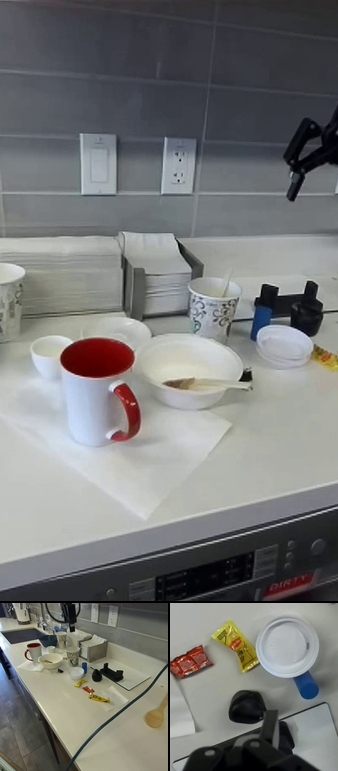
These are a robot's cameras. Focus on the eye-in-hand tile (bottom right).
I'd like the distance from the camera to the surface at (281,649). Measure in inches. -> approximately 15.0in
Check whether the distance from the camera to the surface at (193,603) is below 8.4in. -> no
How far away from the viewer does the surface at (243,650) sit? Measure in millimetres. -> approximately 391mm
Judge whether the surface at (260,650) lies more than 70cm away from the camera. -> no
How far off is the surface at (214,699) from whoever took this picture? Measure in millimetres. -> approximately 434mm
